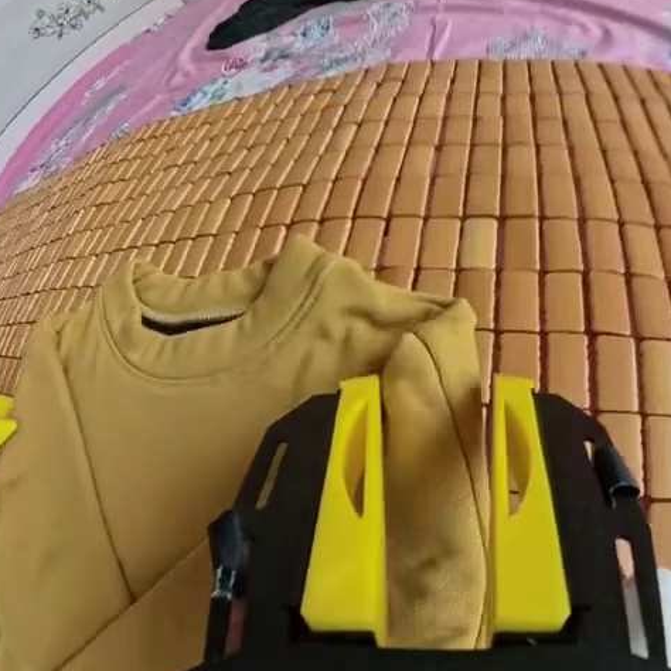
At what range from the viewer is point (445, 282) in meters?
0.23

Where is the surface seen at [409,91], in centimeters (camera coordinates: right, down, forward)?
(6.1, -24.5, 35.4)

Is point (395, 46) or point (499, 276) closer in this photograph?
point (499, 276)

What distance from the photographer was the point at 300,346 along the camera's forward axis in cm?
22.9

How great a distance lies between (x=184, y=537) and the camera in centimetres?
21.4

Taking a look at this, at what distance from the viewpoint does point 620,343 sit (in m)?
0.17

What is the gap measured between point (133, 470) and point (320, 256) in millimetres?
190

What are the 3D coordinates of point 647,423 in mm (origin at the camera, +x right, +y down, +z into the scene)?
(147, 40, 145)

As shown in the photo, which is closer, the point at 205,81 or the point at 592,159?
the point at 592,159

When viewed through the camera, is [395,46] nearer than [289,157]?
No

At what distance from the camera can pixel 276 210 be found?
0.32 meters

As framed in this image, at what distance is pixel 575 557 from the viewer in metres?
0.05

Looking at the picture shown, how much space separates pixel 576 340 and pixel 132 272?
0.33 meters

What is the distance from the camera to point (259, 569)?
66mm

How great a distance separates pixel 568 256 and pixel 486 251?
5.1 centimetres

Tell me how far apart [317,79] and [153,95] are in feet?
1.36

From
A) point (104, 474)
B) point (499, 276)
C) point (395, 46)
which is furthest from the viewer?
point (395, 46)

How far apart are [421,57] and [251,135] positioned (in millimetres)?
210

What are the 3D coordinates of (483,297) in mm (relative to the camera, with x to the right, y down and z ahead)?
(82, -22, 212)

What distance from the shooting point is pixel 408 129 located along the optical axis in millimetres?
320

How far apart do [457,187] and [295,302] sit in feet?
0.46

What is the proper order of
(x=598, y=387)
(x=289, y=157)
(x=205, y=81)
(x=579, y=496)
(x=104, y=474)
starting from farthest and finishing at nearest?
(x=205, y=81), (x=289, y=157), (x=104, y=474), (x=598, y=387), (x=579, y=496)

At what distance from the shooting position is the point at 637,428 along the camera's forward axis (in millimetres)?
146
